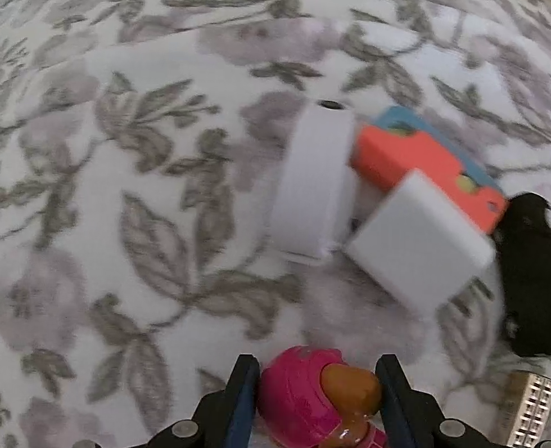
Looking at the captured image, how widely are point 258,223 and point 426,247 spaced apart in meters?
0.072

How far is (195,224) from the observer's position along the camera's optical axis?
0.152m

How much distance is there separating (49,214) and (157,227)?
69 mm

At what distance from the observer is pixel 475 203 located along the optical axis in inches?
5.10

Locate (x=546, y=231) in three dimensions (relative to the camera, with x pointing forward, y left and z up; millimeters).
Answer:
(115, -114, 2)

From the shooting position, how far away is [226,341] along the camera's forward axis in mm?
135

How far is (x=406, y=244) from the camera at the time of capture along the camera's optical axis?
11.5 cm

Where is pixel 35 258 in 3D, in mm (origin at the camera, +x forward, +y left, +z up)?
(151, 128, -12)

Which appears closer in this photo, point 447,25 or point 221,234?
point 221,234

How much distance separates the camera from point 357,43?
18.0 cm

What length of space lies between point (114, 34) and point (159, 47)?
0.064 meters

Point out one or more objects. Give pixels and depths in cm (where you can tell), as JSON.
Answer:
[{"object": "white band", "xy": [313, 193]}, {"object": "orange-and-blue block", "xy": [428, 171]}, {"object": "flowered cloth", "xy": [52, 205], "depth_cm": 16.0}, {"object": "white charger", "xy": [420, 250], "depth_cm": 11.3}, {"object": "gold patterned bar", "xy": [529, 413], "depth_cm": 10.4}, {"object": "black toy car", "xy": [538, 278], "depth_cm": 11.4}]

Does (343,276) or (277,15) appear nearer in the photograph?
(343,276)

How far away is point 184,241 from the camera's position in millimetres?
150

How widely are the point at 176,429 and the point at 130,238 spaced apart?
10.0cm

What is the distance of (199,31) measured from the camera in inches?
6.90

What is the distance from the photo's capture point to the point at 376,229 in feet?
0.391

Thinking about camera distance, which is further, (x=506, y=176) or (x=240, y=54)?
(x=240, y=54)
